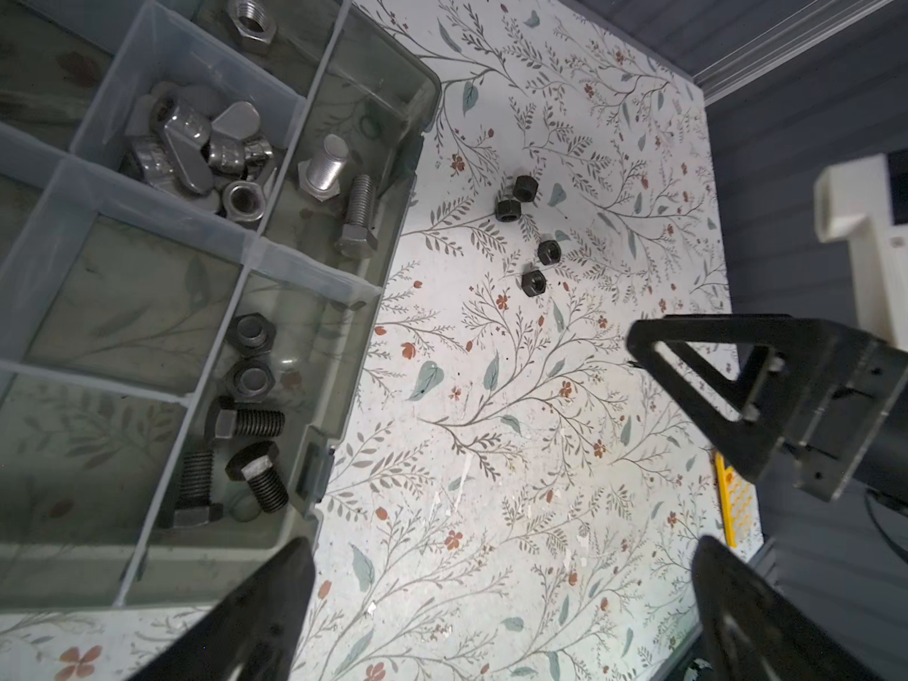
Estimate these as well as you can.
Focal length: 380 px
Is the black hex nut @ [526, 185] located on the left relative to the gripper in this image? (Y/N)
Answer:
N
How far must the jaws travel forward to reach the level of the black hex nut @ [526, 185]? A rough figure will do.
Answer:
30 cm
